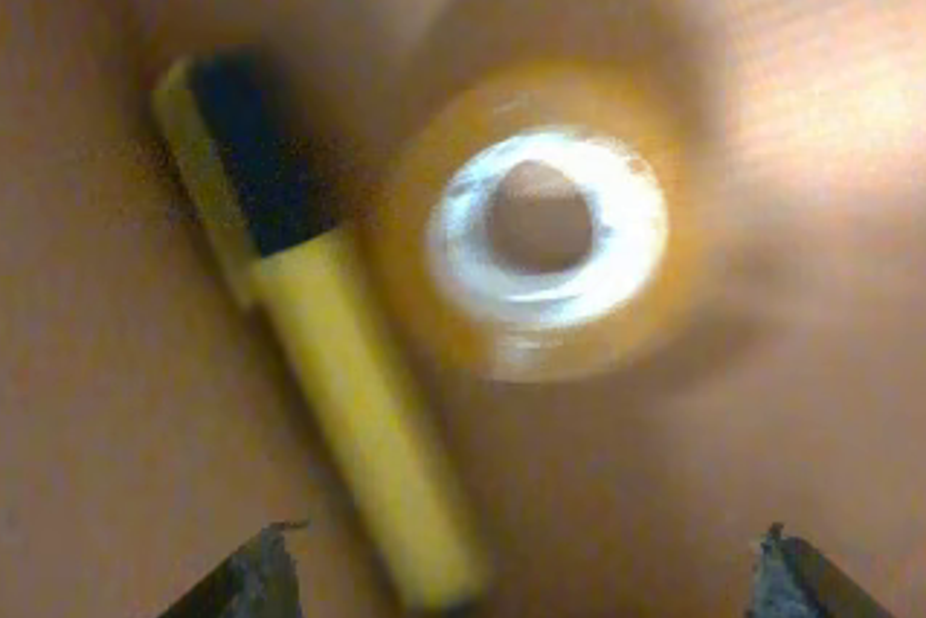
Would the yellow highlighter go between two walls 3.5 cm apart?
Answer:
yes
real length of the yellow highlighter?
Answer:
12.1 cm
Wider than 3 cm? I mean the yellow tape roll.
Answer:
yes
